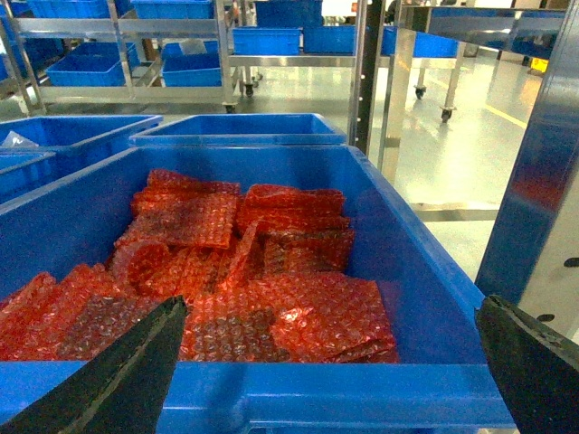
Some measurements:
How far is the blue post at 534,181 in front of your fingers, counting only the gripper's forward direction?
~13.3 cm

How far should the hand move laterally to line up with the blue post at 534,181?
13.7 cm right

